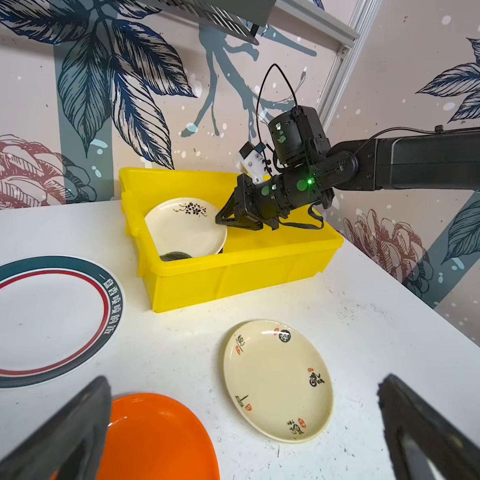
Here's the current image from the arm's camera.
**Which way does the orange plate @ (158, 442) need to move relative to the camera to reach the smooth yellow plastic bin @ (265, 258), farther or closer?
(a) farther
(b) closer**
(a)

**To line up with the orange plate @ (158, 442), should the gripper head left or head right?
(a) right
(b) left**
(b)

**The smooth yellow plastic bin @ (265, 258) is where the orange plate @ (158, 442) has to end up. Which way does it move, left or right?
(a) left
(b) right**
(b)

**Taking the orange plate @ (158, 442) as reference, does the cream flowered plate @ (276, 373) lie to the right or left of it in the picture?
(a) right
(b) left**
(a)

